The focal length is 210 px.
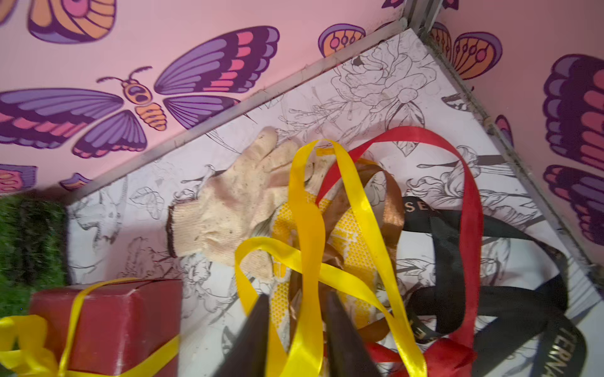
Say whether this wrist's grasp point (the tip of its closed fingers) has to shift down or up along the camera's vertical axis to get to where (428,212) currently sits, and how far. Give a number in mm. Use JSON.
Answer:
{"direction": "up", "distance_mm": 24}

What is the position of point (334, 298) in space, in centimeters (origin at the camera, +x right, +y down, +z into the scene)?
(1.6, 4.4, 8.8)

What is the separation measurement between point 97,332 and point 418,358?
29.6 cm

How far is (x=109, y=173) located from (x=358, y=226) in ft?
1.373

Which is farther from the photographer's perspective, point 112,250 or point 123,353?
point 112,250

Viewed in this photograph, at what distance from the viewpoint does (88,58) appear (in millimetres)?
226

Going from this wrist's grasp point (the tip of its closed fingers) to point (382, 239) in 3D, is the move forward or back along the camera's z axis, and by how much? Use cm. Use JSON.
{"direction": "forward", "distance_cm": 12.6}

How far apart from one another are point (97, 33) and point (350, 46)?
1.009 feet

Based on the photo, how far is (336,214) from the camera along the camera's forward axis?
24.1cm

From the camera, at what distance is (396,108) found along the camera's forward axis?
10.56 inches

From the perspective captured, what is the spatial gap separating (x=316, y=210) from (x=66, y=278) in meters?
0.390

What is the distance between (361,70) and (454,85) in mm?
113

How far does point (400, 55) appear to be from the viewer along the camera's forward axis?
0.284 meters

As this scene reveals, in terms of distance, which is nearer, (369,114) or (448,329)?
(448,329)

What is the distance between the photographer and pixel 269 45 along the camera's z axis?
28.4 centimetres

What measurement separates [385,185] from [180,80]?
0.955ft

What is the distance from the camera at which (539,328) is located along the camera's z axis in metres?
0.186

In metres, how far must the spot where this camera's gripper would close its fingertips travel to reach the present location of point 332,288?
0.147

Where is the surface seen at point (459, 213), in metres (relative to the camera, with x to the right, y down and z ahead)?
(0.172, 0.028, 0.223)

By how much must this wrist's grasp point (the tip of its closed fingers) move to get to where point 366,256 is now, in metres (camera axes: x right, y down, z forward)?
(0.074, 0.022, 0.132)

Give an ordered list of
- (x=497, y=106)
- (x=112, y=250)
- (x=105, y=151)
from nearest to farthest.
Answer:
(x=497, y=106) < (x=112, y=250) < (x=105, y=151)

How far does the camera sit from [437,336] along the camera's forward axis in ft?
0.615

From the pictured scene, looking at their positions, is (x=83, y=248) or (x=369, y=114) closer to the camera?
(x=369, y=114)

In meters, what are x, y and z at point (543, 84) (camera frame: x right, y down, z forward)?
(0.243, -0.092, 0.208)

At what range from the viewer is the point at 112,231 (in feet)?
1.057

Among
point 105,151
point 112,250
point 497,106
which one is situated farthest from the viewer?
point 105,151

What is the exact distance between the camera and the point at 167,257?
292 mm
